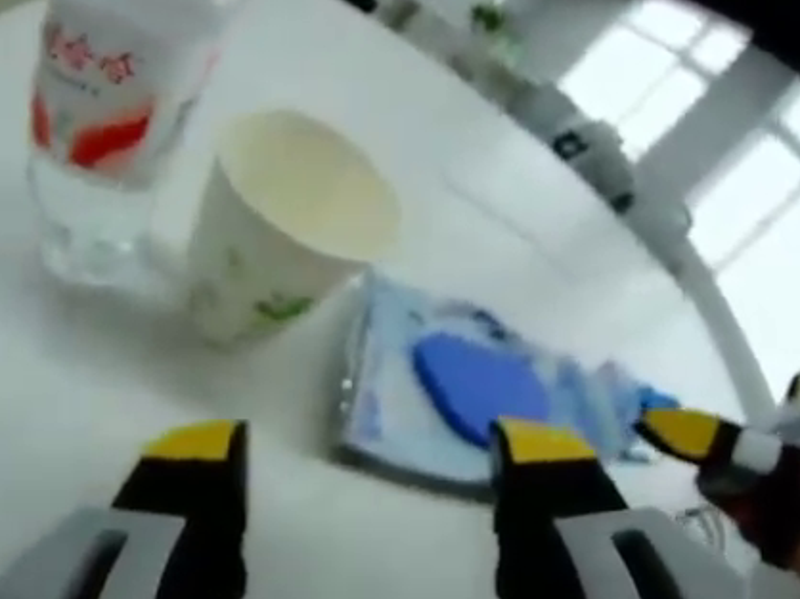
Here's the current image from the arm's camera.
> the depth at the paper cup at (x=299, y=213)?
0.119 m.
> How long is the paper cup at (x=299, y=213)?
Around 0.080 m, longest side.
